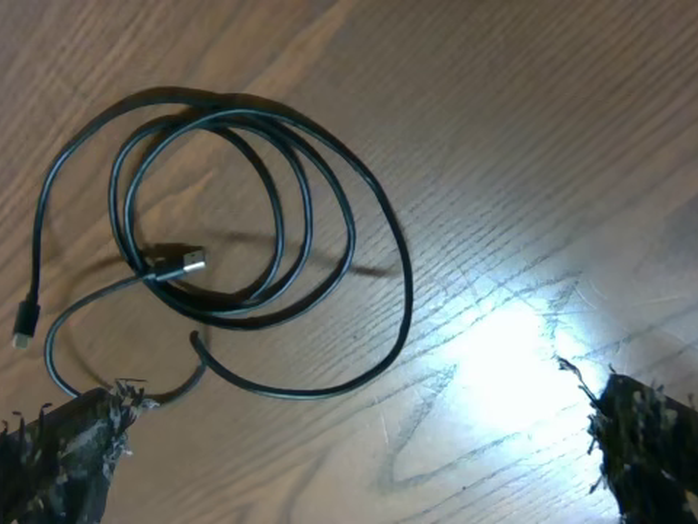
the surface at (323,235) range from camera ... 10.8 in
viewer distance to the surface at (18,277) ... 12.5 in
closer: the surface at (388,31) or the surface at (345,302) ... the surface at (388,31)
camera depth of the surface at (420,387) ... 11.6 in
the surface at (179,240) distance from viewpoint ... 11.4 in
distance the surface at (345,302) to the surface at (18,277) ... 8.9 in
